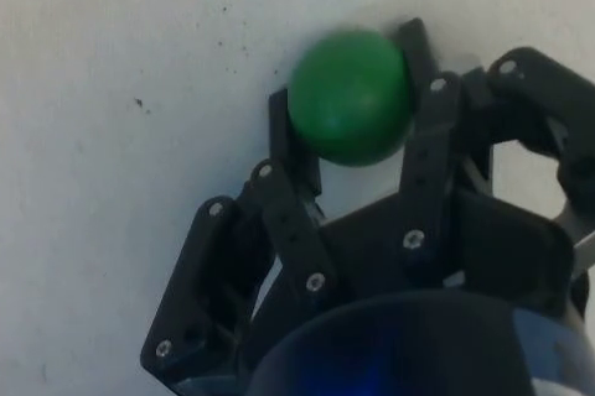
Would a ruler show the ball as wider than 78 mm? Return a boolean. False
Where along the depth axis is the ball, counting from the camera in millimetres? 226 mm.
